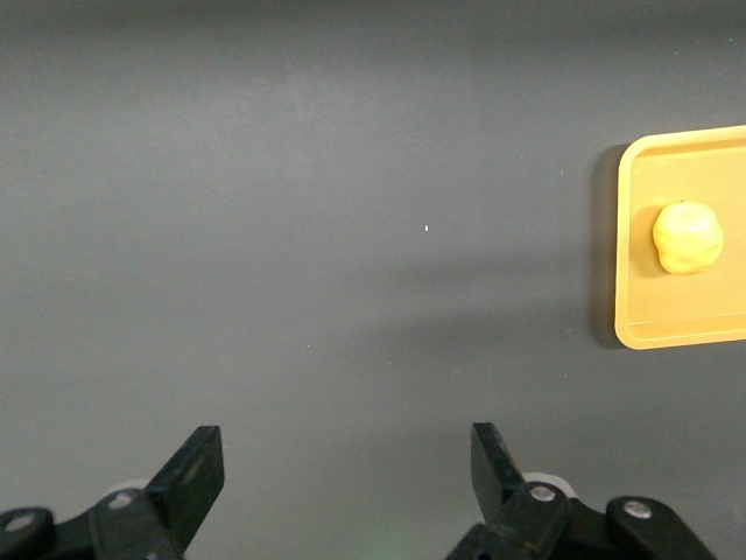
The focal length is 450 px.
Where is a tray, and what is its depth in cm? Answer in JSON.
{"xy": [635, 330], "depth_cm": 59.0}
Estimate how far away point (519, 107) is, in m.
0.533
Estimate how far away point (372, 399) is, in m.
0.617
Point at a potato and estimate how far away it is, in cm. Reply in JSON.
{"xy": [687, 237], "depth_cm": 51.9}
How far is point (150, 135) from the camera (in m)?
0.540
